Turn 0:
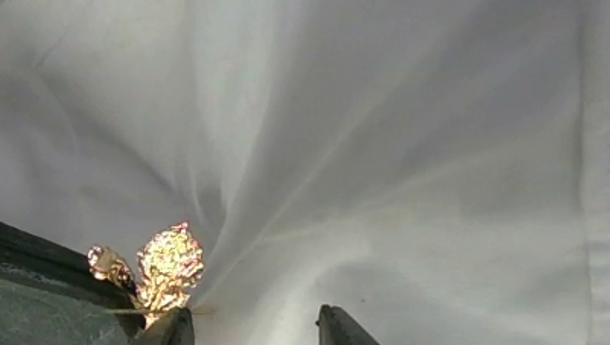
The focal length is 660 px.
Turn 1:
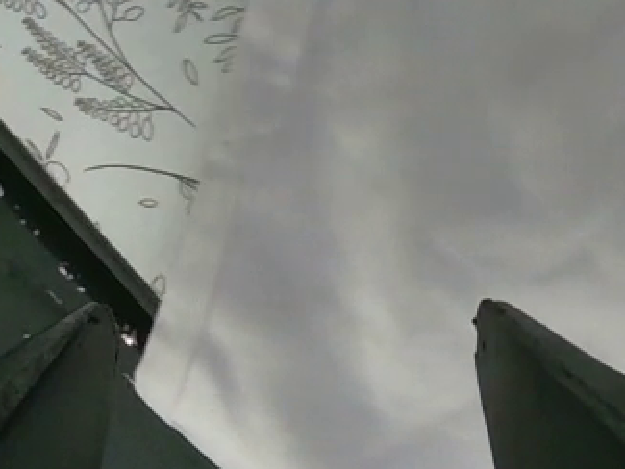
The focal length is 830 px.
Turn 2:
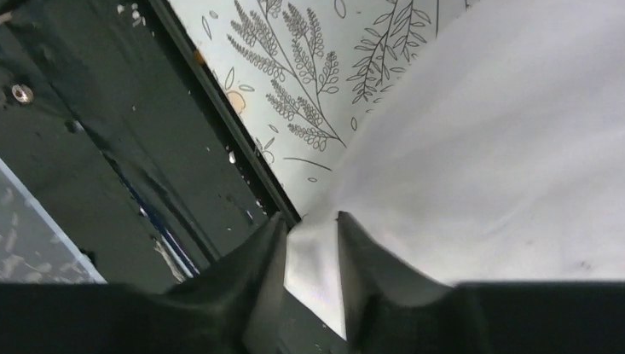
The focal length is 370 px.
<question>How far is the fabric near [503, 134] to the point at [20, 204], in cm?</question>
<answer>25.5cm</answer>
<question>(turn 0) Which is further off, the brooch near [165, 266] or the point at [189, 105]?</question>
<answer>The point at [189, 105]</answer>
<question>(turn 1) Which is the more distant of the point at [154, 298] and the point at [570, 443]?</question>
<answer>The point at [154, 298]</answer>
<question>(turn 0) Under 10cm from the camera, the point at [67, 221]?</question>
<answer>Nope</answer>
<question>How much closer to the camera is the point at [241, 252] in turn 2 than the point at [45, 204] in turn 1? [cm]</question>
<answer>10.2cm</answer>
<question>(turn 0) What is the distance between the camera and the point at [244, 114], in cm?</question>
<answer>17.3cm</answer>
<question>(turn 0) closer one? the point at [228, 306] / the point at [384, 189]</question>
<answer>The point at [384, 189]</answer>
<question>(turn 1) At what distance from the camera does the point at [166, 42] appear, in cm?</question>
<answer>17.8cm</answer>
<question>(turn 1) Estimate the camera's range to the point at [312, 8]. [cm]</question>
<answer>16.6cm</answer>
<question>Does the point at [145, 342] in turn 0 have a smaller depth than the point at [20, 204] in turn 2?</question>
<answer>Yep</answer>
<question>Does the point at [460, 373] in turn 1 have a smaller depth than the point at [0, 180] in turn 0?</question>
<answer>Yep</answer>
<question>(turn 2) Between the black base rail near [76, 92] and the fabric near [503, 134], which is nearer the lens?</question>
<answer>The fabric</answer>
